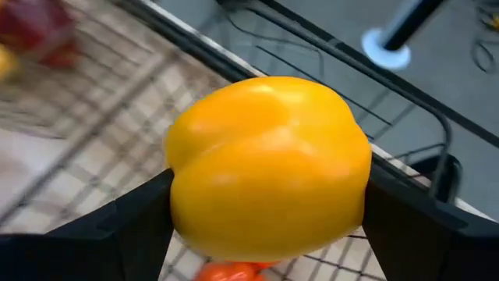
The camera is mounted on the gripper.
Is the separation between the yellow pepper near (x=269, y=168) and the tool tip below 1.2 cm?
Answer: No.
